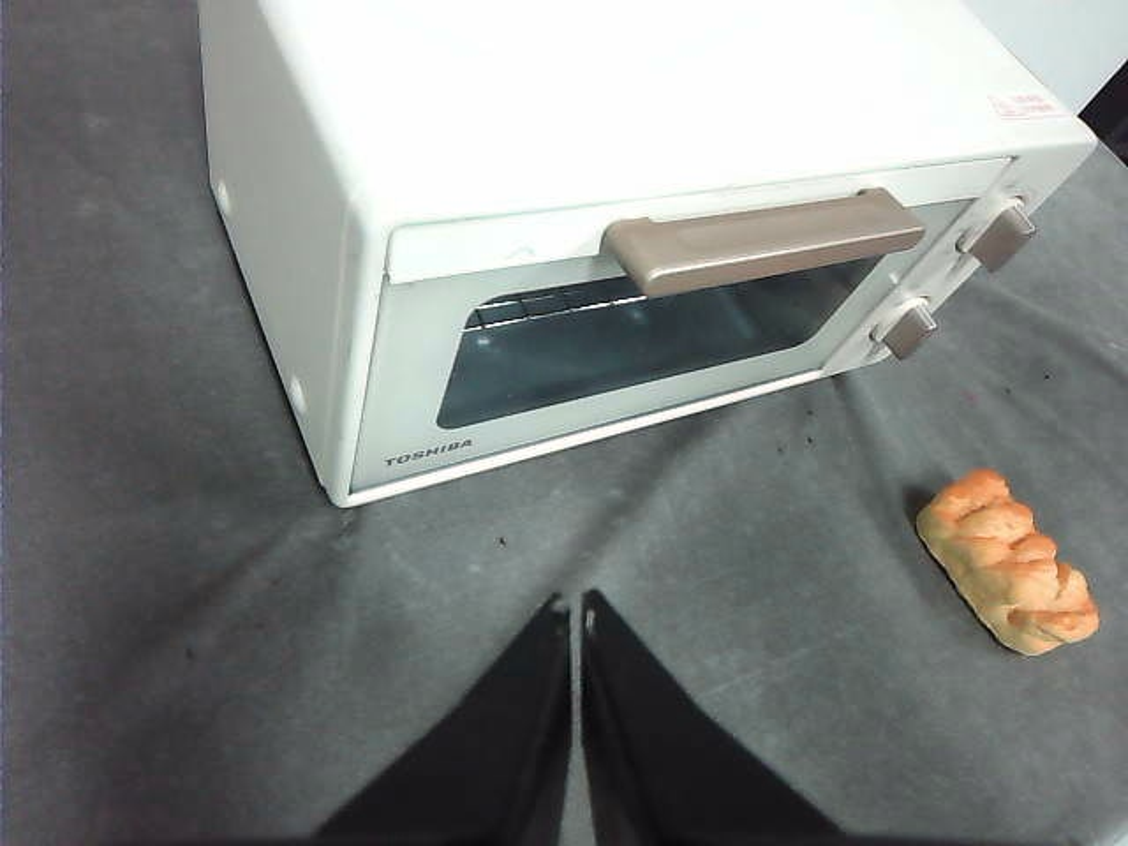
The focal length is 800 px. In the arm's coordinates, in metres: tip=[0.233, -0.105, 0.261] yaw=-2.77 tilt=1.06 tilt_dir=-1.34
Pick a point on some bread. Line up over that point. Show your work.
Bread: at (1028, 594)
Going straight down, the gripper lands: below the picture
Error right in the picture ~ 0.301 m
Error up in the picture ~ 0.139 m
Picture right, in the arm's axes = (cos(yaw), sin(yaw)) = (cos(-2.77), sin(-2.77)) = (-0.932, -0.363)
Picture up, in the arm's axes = (-sin(yaw), cos(yaw)) = (0.363, -0.932)
Move = error right * picture right + error up * picture up = 0.301 * (-0.932, -0.363) + 0.139 * (0.363, -0.932) = (-0.230, -0.239) m
Goal = tip + move = (0.233, -0.105) + (-0.230, -0.239) = (0.003, -0.344) m
Length of the move = sqrt((-0.230)**2 + (-0.239)**2) = 0.332 m
Already lined up (within 0.02 m)? 0.332 >= 0.02, so no
